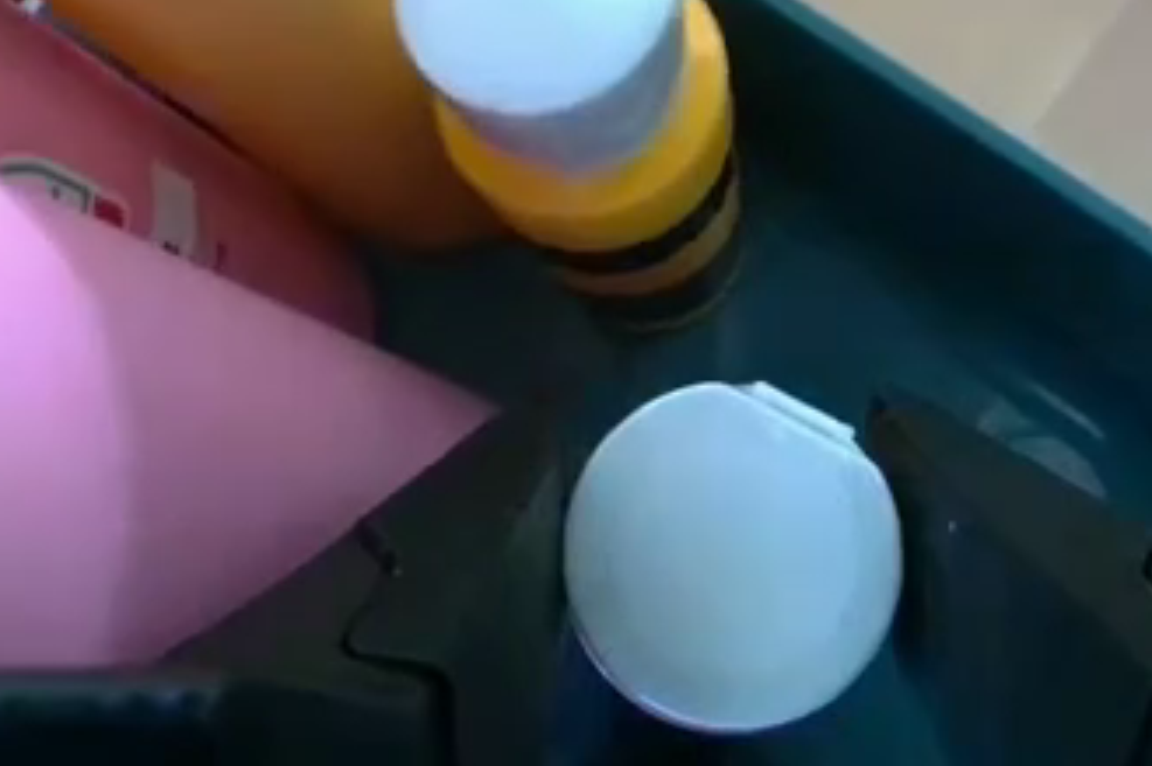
Checking: how far is the small pink white-capped bottle at column 117, row 435 from my camera right now, in millimeters?
64

the depth at the small yellow bottle at column 561, row 40, in millimeters?
102

Is the white cap at column 733, row 522's width bigger than 10 millimeters?
Yes.

What distance separates the white cap at column 733, row 522 from the camera, in millimeters?
88

